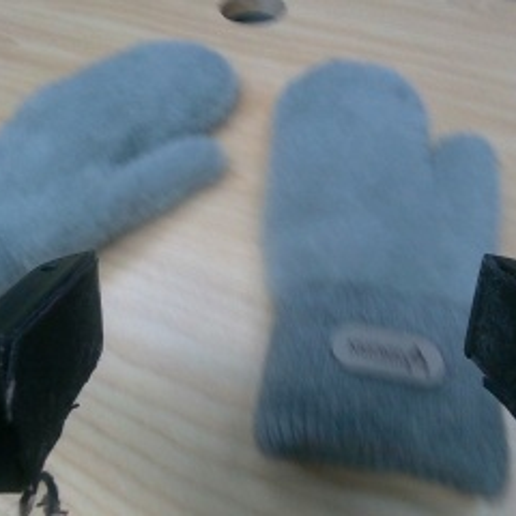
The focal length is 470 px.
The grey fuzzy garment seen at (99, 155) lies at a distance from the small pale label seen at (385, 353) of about 156 millimeters.
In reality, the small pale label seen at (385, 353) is 16 millimeters wide.
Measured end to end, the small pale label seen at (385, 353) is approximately 38 millimeters.
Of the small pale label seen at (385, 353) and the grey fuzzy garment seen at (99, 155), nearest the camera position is the small pale label.
